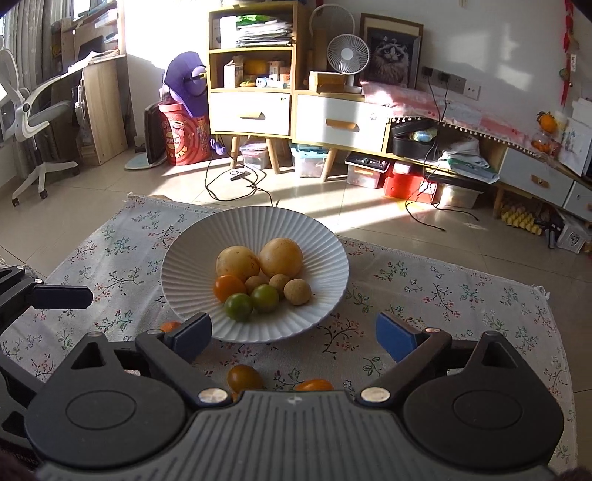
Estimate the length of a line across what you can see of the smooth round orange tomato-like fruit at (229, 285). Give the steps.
Physical size: about 3.2 cm
Edges: (213, 293), (241, 280)
Size in the image = sqrt((241 - 213)^2 + (293 - 280)^2) = 31 px
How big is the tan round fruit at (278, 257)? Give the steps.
Physical size: about 4.9 cm
Edges: (259, 257), (302, 258)
Size in the image = sqrt((302 - 259)^2 + (258 - 257)^2) = 43 px
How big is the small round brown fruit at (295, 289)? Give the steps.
Physical size: about 2.7 cm
Edges: (288, 282), (307, 301)
Size in the image = sqrt((307 - 288)^2 + (301 - 282)^2) = 27 px
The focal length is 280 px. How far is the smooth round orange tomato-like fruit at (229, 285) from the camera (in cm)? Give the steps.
Distance from the camera = focal length * physical size / size in the image = 280 * 3.2 / 31 = 28.9 cm
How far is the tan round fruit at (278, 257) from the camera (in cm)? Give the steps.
Distance from the camera = focal length * physical size / size in the image = 280 * 4.9 / 43 = 31.9 cm
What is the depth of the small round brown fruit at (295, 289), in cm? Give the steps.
Distance from the camera = focal length * physical size / size in the image = 280 * 2.7 / 27 = 28.0 cm
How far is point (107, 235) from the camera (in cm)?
37.4
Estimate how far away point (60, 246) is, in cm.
85.1
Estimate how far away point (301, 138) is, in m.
1.08
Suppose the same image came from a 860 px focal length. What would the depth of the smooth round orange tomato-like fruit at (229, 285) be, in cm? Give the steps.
Distance from the camera = focal length * physical size / size in the image = 860 * 3.2 / 31 = 88.8 cm
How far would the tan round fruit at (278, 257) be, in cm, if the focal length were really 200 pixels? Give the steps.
Distance from the camera = focal length * physical size / size in the image = 200 * 4.9 / 43 = 22.8 cm
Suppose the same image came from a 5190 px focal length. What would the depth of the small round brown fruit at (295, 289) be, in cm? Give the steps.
Distance from the camera = focal length * physical size / size in the image = 5190 * 2.7 / 27 = 519.0 cm
